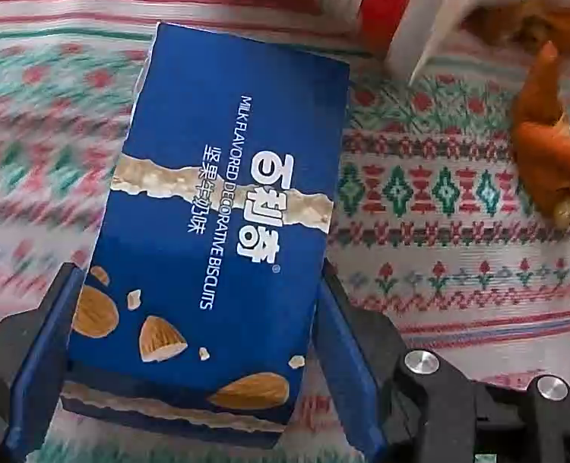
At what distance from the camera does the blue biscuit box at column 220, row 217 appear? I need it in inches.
3.9
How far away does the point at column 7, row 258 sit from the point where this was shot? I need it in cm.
12.2
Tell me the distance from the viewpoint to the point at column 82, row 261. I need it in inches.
5.0
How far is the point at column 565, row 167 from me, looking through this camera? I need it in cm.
14.3
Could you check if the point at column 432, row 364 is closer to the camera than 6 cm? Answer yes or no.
No
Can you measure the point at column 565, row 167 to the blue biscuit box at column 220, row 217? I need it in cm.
12.3
